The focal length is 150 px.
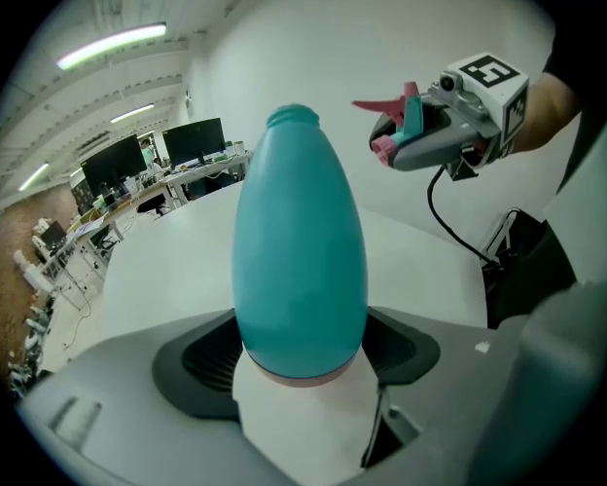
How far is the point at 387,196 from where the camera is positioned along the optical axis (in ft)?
2.944

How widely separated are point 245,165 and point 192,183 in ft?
2.211

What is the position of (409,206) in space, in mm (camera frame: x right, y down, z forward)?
(695, -234, 830)

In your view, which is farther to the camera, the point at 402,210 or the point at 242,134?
the point at 242,134

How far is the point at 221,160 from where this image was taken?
4.185ft

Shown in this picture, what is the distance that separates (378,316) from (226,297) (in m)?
0.191

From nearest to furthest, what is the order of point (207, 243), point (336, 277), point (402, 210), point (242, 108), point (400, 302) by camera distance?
point (336, 277) → point (400, 302) → point (207, 243) → point (402, 210) → point (242, 108)

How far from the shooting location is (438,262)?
201 mm

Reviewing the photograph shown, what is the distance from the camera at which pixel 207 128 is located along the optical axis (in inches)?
42.45

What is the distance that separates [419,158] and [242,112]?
1952 mm

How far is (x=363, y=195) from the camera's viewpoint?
1.018 metres

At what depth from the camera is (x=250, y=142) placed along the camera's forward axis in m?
1.452

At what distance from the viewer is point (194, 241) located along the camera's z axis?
28.2 cm

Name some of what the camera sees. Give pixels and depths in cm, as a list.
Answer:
- bottle (302,246): 5.1 cm

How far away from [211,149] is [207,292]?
5.513 feet

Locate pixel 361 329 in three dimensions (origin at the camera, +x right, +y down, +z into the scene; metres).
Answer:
(0.028, 0.043, 0.064)

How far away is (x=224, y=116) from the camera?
144.0 centimetres

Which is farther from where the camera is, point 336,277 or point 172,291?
point 172,291
